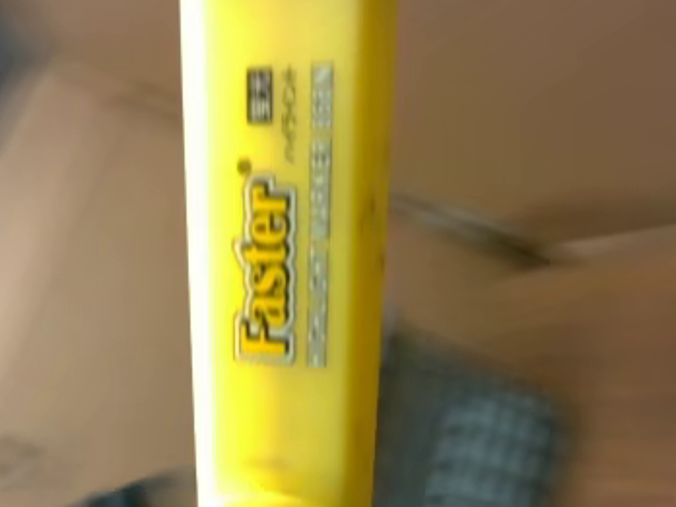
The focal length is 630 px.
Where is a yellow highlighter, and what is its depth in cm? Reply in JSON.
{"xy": [286, 53], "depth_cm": 7.0}
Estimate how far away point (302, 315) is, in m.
0.08
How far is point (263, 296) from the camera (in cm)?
7.8
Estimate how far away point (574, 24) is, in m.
0.52
